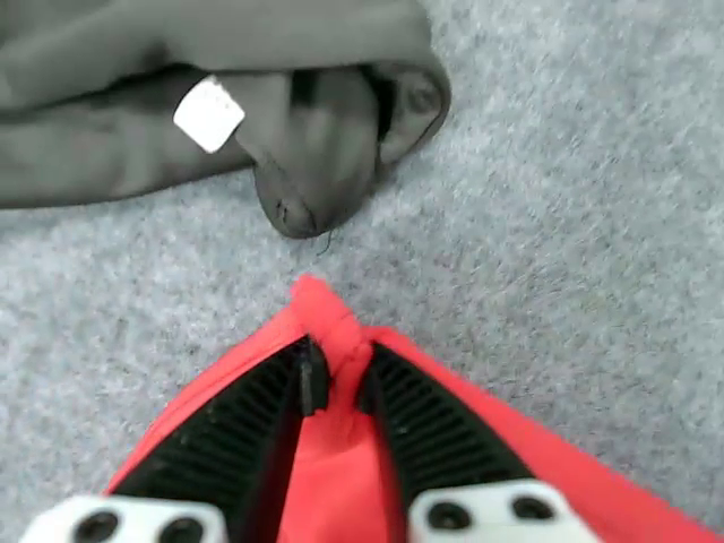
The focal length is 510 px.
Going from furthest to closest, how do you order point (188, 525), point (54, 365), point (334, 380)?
1. point (54, 365)
2. point (334, 380)
3. point (188, 525)

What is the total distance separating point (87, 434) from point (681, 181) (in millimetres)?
205

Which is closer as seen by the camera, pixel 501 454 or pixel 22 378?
pixel 501 454

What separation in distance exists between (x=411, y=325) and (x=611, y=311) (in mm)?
65

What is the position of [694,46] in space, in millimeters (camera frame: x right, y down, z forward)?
(100, -63, 149)

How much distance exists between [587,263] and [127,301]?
0.144 m

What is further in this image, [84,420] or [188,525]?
[84,420]

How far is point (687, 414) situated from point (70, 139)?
0.694ft

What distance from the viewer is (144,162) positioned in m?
0.136

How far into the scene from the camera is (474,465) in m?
0.086

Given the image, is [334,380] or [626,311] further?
[626,311]

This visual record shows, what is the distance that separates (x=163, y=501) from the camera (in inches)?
3.07

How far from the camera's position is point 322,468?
139mm

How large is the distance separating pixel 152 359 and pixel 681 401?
178 millimetres

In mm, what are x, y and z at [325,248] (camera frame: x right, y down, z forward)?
(-7, -5, 157)

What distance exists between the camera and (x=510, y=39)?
145 mm

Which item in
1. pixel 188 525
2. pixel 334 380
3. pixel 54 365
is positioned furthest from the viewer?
pixel 54 365

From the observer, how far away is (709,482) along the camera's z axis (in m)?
0.187

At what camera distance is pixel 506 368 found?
17.1cm

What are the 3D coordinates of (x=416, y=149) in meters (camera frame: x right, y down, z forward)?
(0.020, -0.033, 0.150)

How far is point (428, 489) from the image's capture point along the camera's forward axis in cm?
8.1

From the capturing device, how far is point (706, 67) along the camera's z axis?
0.150 metres

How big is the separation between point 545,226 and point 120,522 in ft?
0.445
